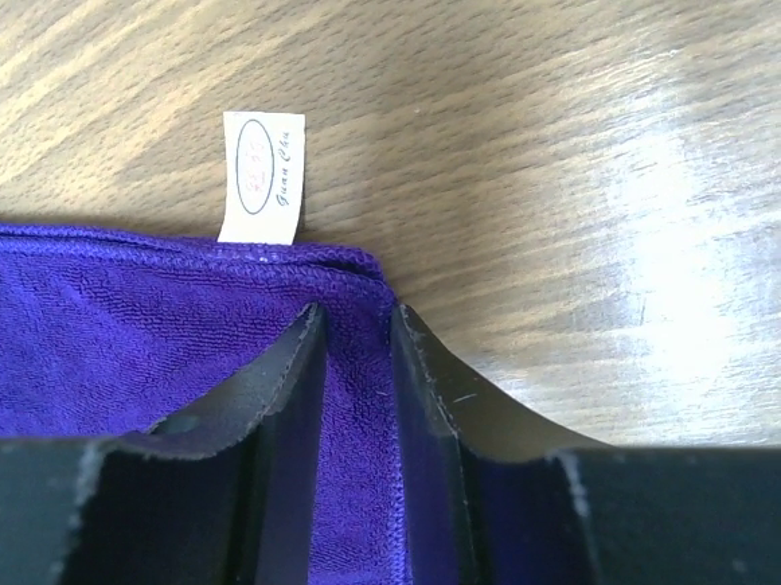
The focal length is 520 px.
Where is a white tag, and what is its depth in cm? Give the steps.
Position in the image: (265, 143)
Endpoints: (259, 243), (264, 114)
Span in the image = sqrt((264 - 259)^2 + (243 - 114)^2) = 129 px
Physical span ≈ 3.4 cm
Depth = focal length * physical span / span in the image = 520 * 3.4 / 129 = 13.7 cm
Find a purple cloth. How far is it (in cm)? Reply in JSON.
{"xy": [59, 331], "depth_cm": 19.5}
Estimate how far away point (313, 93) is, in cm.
13.2
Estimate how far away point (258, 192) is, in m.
0.14
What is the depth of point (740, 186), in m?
0.11
